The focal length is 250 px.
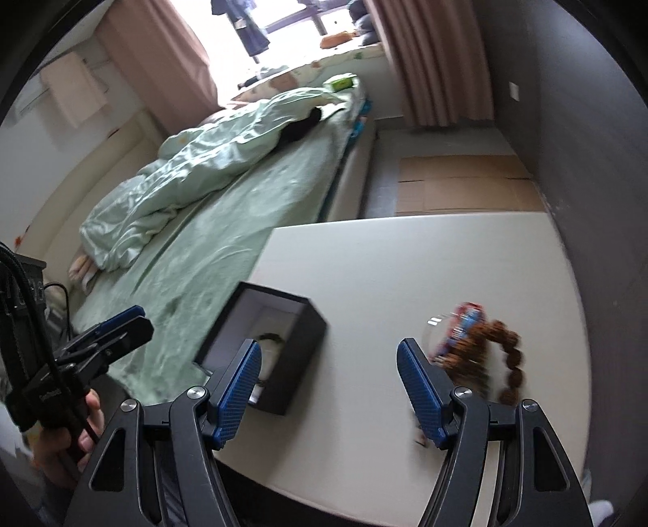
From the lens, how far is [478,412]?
0.203 feet

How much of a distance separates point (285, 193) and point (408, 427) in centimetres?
48.2

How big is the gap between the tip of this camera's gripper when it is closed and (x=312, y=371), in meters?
0.132

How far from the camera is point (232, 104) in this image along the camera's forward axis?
1.419 meters

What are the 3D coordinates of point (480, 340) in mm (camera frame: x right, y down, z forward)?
(122, 49, 168)

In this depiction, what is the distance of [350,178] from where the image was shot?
841mm

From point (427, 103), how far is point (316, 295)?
144.9 centimetres

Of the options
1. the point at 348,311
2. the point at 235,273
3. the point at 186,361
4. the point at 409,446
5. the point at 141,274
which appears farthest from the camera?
the point at 141,274

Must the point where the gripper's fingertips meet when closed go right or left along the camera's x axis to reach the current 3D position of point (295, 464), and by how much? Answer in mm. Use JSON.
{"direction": "left", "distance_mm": 31}

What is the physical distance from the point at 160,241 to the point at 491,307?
84.5 centimetres

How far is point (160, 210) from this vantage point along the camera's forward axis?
2.448ft

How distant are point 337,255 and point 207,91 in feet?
6.041

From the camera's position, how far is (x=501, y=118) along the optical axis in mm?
945

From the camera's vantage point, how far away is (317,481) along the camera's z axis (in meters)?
0.171

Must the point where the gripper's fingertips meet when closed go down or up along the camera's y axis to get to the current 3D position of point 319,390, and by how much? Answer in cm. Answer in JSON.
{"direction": "down", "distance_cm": 7.4}

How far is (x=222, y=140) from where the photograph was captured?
97.2 centimetres

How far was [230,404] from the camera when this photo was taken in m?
0.075

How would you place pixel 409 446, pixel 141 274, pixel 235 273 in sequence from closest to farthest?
1. pixel 409 446
2. pixel 235 273
3. pixel 141 274

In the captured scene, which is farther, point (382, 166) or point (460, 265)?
point (382, 166)

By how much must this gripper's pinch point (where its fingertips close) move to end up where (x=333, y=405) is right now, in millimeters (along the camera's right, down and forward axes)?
(5, 83, 87)

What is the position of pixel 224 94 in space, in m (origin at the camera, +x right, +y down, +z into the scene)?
(-0.799, -1.435, 1.420)

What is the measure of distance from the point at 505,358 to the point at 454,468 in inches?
6.73

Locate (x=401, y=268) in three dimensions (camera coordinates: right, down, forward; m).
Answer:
(0.085, -0.013, 0.279)

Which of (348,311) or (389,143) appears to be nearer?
(348,311)

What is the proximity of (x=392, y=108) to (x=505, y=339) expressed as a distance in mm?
1683

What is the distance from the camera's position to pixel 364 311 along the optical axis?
26.5 centimetres

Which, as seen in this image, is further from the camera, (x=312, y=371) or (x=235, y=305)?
(x=235, y=305)
